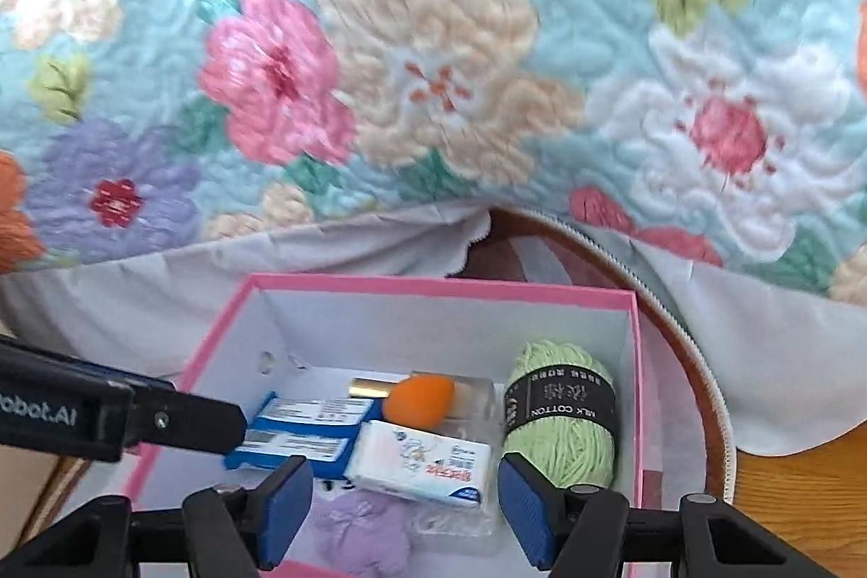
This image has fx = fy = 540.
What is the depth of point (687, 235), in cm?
26.5
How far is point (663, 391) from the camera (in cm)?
33.9
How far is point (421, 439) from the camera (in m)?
0.32
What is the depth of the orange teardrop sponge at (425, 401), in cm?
36.3
